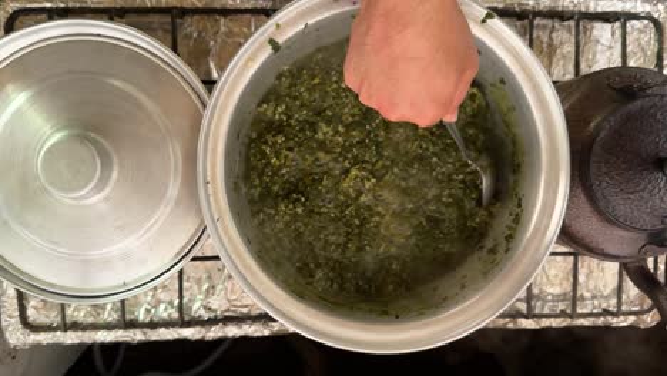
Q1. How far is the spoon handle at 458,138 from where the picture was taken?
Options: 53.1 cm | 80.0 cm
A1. 80.0 cm

